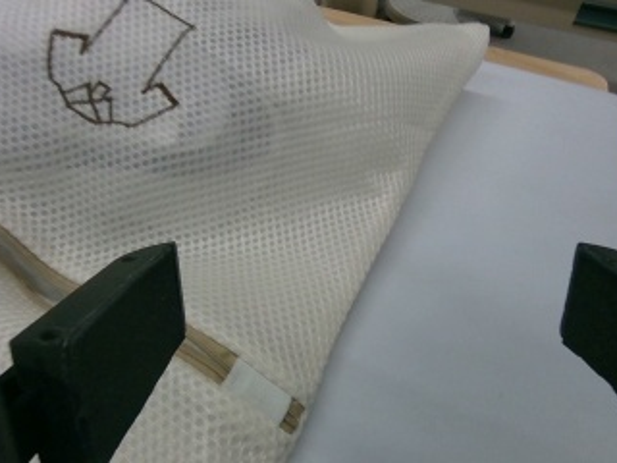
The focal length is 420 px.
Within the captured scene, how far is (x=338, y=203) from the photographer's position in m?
0.209

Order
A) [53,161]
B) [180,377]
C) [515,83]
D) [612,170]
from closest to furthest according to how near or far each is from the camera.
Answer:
[180,377] < [53,161] < [612,170] < [515,83]

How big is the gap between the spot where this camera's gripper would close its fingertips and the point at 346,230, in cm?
9.4

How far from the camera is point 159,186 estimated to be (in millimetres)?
190

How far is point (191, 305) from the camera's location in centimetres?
16.6

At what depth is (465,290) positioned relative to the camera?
192 millimetres

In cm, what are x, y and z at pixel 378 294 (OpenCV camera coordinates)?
(3.3, 2.9, 19.1)

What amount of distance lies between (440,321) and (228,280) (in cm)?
9.4

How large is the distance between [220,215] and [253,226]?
0.016 meters

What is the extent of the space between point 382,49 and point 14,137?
179mm

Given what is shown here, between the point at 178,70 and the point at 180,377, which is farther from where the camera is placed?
the point at 178,70

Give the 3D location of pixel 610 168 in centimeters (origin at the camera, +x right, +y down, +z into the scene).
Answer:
(19.5, -4.0, 25.6)

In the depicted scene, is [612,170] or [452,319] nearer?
[452,319]

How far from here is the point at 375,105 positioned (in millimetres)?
212

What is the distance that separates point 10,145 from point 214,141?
0.081 m

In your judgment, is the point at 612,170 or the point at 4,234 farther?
the point at 612,170

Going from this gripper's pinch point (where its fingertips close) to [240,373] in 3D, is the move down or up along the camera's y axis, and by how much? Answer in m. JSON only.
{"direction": "down", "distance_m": 0.044}

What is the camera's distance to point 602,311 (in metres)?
0.077

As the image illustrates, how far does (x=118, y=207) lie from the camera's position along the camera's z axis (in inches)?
7.35

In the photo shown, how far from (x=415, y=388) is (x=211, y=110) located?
0.146 m

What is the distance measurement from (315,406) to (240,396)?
0.029 meters

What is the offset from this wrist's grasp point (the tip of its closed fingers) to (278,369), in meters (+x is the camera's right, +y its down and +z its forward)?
(-0.027, 0.045, 0.046)

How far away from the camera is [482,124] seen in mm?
287

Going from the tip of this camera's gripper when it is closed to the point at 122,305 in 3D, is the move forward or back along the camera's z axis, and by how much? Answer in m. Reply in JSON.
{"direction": "back", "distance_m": 0.039}

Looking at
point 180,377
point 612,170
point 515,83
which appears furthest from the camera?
point 515,83

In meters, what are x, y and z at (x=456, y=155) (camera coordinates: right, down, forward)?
(0.095, -0.049, 0.263)

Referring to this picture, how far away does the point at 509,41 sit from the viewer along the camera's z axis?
173.2 cm
